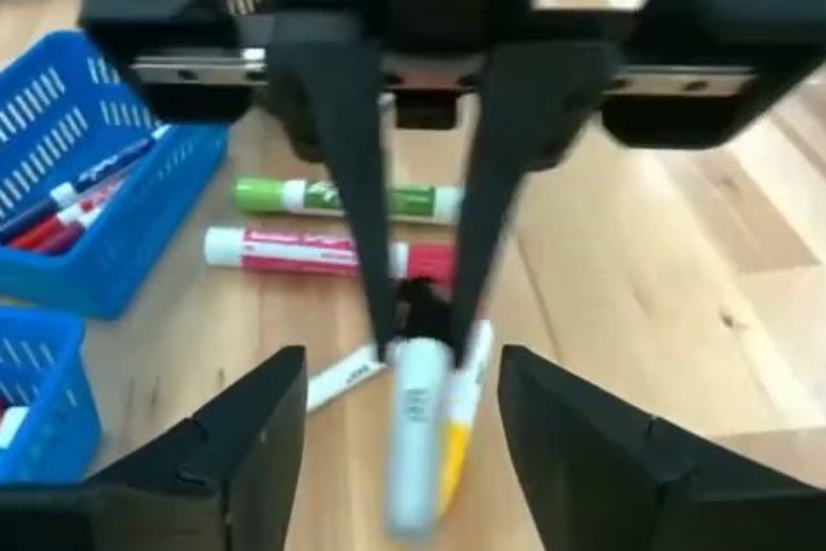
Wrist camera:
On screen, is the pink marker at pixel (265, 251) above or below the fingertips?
above

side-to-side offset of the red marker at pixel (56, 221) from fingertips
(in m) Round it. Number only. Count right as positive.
-0.16

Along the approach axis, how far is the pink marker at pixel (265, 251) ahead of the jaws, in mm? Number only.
148

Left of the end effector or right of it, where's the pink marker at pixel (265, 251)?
left

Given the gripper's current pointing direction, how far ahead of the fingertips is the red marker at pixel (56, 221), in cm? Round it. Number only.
17

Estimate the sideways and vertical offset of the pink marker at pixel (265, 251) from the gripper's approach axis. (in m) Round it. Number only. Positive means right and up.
[-0.05, -0.02]

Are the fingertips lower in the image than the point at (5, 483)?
no

